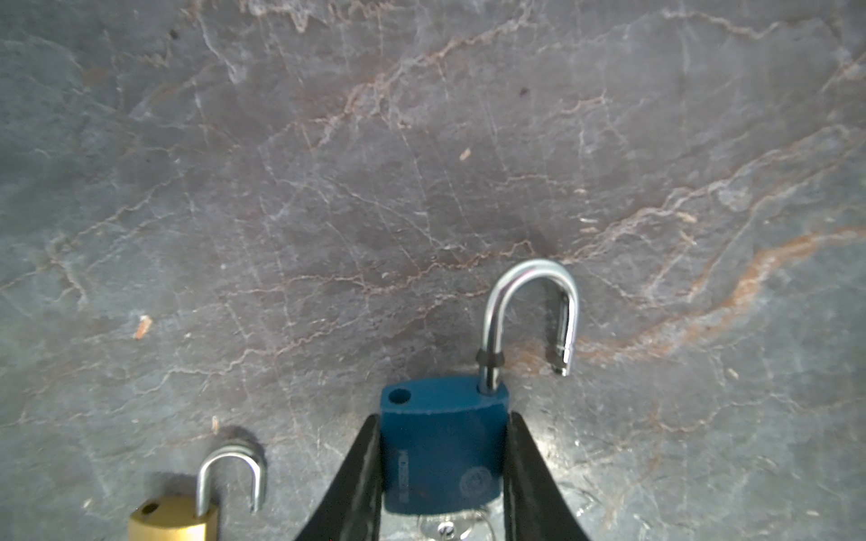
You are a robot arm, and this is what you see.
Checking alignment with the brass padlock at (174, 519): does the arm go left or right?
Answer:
left
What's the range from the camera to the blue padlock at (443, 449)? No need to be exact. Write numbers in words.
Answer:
eight centimetres
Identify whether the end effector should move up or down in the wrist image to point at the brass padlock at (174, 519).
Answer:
down
